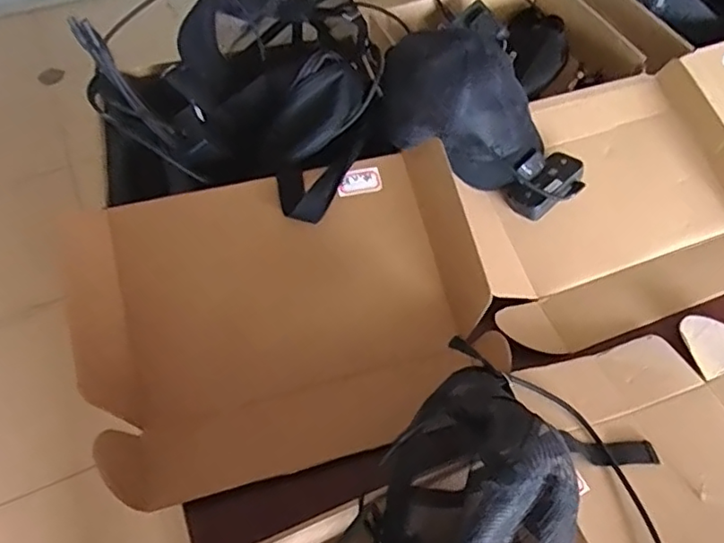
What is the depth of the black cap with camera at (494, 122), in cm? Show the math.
Edges: (410, 32), (536, 220)
True size: about 27.8 cm
Size in the image = sqrt((536 - 410)^2 + (220 - 32)^2) = 226 px
Focal length: about 600 px
Depth = focal length * true size / size in the image = 600 * 27.8 / 226 = 73.8 cm
